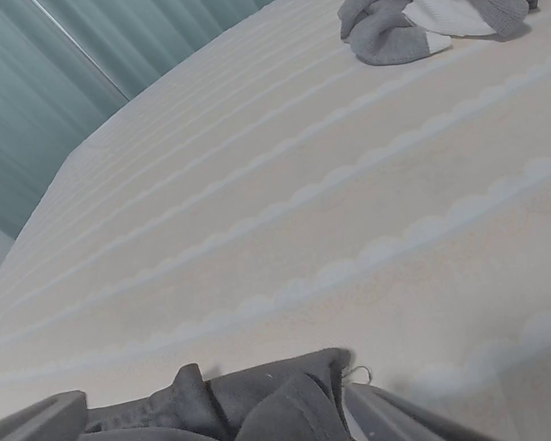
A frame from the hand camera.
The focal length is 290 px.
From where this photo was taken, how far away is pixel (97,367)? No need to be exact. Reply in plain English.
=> Pixel (97,367) sits about 207 mm away.
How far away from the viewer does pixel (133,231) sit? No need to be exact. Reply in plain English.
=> 327 mm from the camera.
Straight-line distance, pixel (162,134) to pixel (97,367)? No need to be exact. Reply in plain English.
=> About 425 mm, straight-line.
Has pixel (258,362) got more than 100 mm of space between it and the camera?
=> yes
